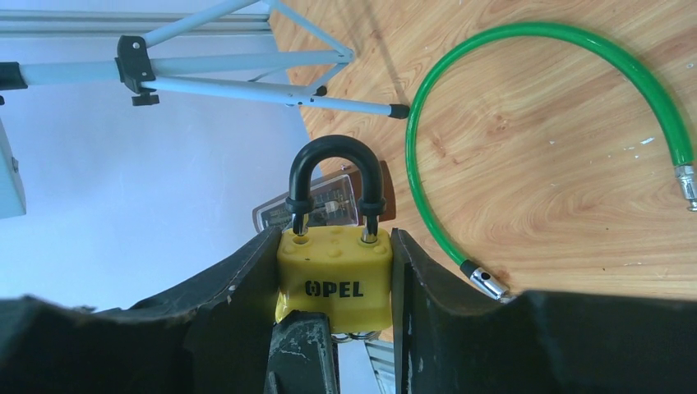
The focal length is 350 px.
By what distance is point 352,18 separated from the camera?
0.52 metres

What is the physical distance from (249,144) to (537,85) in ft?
1.81

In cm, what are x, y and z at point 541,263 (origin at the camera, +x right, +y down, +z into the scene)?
(20.2, 7.0, 36.0)

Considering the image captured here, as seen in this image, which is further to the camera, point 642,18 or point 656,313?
point 642,18

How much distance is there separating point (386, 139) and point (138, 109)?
46.7 cm

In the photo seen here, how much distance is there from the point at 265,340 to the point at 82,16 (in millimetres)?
762

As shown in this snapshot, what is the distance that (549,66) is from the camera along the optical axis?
1.009 feet

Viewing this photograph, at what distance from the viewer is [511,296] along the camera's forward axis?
39.0cm

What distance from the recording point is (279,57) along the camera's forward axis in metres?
0.46

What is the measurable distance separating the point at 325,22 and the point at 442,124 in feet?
0.97

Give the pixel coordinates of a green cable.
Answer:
(535, 28)

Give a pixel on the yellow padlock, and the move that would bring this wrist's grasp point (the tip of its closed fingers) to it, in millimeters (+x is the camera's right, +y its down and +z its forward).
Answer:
(333, 280), offset (2, 13, -22)

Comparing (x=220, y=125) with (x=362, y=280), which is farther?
(x=220, y=125)

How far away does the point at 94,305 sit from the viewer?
21.77 inches

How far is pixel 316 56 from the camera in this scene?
0.48 metres

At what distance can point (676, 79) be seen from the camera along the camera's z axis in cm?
24.1

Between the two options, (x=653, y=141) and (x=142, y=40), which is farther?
(x=142, y=40)

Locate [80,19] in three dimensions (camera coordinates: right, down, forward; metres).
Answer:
(-0.470, -0.312, 0.619)

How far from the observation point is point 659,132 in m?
0.26
